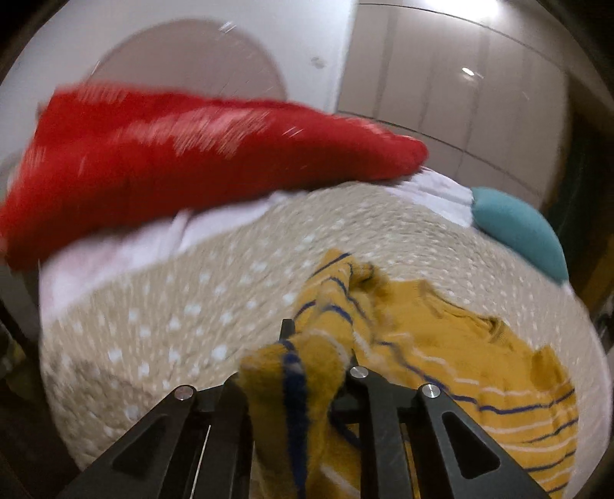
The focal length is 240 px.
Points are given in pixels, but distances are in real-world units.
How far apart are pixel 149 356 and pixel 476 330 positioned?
37.1cm

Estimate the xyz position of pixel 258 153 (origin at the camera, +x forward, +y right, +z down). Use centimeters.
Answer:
(36.9, -7.7, -18.6)

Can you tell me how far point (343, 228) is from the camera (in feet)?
1.34

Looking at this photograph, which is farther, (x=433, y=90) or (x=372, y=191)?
(x=433, y=90)

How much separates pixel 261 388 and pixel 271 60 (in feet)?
5.35

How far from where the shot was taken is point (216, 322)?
223mm

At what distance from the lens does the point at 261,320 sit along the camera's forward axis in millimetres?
238

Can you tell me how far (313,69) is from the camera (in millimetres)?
1370

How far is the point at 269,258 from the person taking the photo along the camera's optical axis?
0.32m

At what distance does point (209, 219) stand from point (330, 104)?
1.96m

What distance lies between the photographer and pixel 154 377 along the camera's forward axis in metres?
0.16

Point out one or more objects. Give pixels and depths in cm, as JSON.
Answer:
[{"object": "bed", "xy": [215, 276], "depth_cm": 27.5}, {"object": "crumpled yellow striped sweater", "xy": [461, 369], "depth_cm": 17.7}]

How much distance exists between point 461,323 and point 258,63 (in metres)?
1.53

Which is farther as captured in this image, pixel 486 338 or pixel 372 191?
pixel 372 191

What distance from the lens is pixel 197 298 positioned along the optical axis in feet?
0.79

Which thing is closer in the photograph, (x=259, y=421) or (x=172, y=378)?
(x=259, y=421)

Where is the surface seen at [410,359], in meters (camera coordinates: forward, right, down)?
(0.182, 0.094, 0.086)

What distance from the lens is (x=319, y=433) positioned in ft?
0.20
